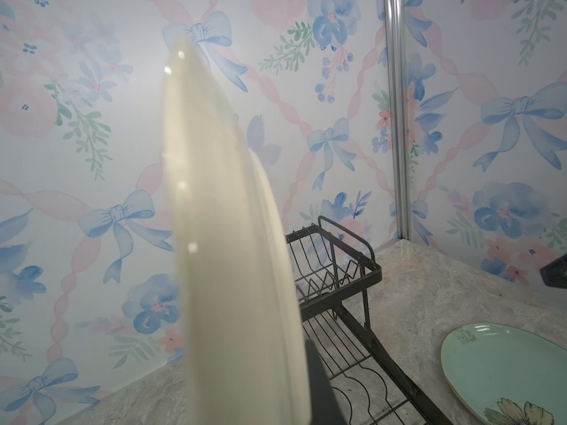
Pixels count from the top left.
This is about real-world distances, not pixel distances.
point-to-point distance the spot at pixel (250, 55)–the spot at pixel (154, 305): 60.0 cm
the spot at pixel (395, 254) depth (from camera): 77.2 cm
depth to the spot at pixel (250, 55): 55.8 cm
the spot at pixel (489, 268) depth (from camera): 66.9 cm
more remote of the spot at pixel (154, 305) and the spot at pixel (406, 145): the spot at pixel (406, 145)
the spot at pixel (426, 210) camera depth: 78.9 cm
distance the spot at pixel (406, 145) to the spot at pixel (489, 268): 40.1 cm
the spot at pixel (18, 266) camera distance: 44.7 cm
